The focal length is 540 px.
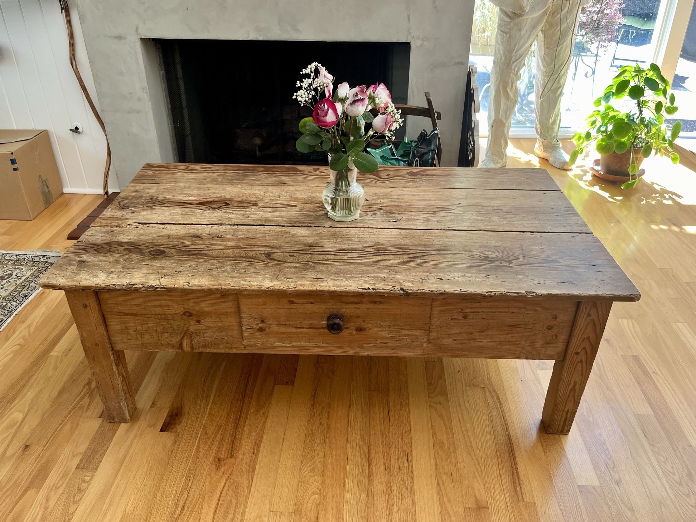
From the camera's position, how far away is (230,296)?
134cm

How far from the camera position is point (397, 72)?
109 inches

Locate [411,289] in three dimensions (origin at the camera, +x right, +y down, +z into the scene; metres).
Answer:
(0.15, 0.07, 1.25)

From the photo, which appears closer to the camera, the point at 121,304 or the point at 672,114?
the point at 121,304

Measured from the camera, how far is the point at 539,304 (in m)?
1.32

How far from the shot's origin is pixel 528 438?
1.55 metres

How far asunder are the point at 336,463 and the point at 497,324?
0.57m

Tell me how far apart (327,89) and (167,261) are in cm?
60

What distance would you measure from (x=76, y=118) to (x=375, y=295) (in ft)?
7.59

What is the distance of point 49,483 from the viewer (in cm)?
139

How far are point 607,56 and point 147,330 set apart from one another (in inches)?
142

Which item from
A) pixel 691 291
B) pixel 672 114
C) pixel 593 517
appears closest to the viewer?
pixel 593 517

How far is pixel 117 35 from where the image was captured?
2544 millimetres

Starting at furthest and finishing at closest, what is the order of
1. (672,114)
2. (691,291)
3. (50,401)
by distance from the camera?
(672,114) → (691,291) → (50,401)

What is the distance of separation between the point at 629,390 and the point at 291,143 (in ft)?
6.95

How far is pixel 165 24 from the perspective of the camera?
8.25ft

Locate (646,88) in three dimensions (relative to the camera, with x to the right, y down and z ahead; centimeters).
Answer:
(164, -95, 300)

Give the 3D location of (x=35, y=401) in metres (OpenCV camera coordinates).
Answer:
(-0.96, 0.43, 1.65)

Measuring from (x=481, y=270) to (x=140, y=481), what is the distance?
1025 millimetres

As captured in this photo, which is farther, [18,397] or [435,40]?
[435,40]

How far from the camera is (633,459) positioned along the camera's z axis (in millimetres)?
1482

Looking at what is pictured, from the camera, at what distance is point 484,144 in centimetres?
372

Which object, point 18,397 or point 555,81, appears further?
point 555,81
